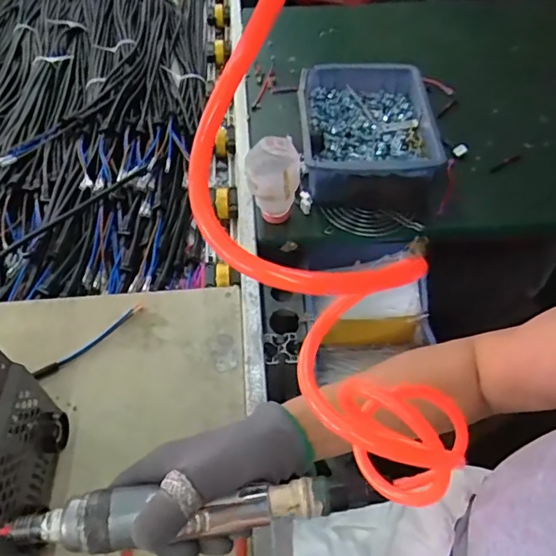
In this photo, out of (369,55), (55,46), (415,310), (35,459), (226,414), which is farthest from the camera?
(369,55)

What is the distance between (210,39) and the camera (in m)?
1.068

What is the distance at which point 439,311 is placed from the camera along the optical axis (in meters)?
1.064

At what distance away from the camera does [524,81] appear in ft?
3.668

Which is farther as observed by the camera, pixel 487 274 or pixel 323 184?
pixel 487 274

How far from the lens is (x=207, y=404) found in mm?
576

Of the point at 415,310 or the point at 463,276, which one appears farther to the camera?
the point at 463,276

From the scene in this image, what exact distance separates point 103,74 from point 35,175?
0.320m

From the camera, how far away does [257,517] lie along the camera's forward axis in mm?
367

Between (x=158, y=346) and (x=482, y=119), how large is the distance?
0.597 metres

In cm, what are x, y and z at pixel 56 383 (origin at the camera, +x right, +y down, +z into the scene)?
(-24.4, 11.6, 58.3)

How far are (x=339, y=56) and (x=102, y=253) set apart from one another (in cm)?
68.3

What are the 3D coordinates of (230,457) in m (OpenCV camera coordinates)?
(-0.034, 0.129, 0.379)

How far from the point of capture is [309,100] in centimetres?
80.9

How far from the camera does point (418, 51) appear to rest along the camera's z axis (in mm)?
1178

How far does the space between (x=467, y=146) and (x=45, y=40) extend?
87.7 cm

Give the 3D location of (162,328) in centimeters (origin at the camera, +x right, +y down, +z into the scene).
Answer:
(-13.6, 5.9, 62.0)

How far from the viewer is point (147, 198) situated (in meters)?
0.804

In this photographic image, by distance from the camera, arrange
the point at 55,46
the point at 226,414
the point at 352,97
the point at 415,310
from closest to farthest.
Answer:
the point at 226,414, the point at 415,310, the point at 352,97, the point at 55,46

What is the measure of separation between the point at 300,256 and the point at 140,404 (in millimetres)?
276

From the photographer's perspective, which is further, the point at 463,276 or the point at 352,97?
the point at 463,276

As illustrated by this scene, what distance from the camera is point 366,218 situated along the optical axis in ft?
2.371

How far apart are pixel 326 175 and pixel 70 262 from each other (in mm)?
384
